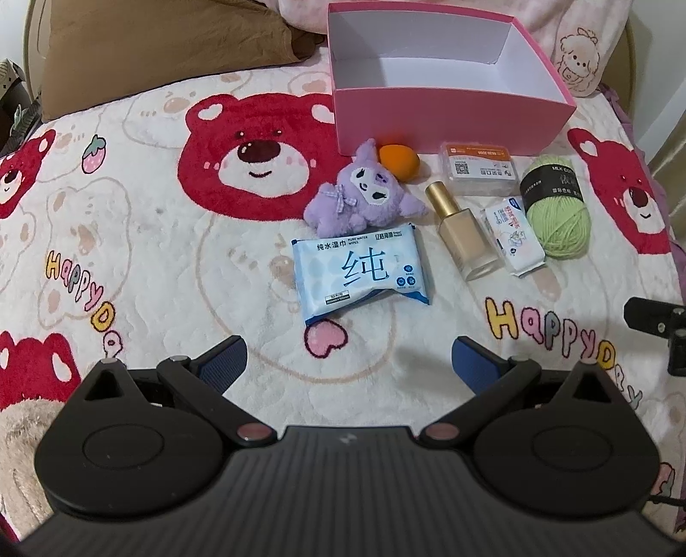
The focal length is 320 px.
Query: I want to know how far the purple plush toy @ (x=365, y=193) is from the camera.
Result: That's 12.2 in.
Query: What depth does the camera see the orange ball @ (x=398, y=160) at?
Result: Depth: 13.2 in.
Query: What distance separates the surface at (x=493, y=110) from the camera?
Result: Maybe 11.4 in.
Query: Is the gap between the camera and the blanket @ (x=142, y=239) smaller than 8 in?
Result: Nope.
